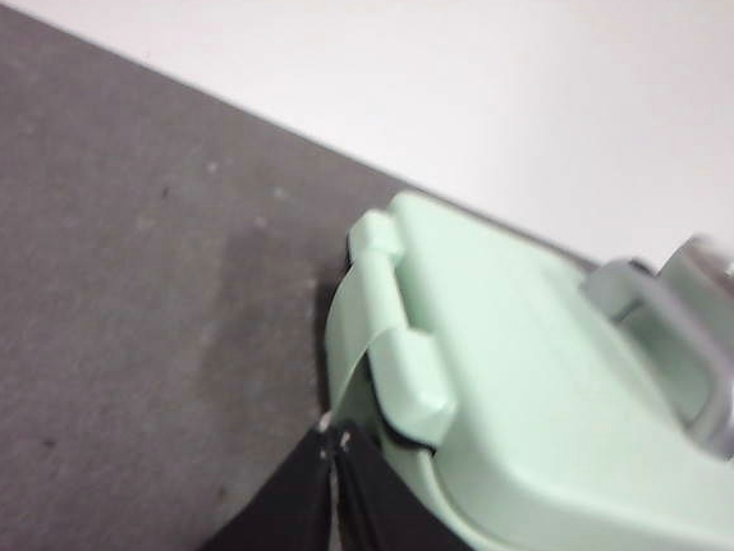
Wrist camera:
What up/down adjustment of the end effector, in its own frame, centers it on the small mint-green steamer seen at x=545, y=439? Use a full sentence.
For the arm to point straight at the small mint-green steamer seen at x=545, y=439, its up/down shift in the gripper's own frame is 2.4 in down.
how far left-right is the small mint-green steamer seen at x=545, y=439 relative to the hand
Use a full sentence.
Relative to the jaws, the side-to-side position of the small mint-green steamer seen at x=545, y=439 is 3.2 in to the right.
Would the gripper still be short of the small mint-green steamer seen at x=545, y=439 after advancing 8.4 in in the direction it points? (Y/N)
N
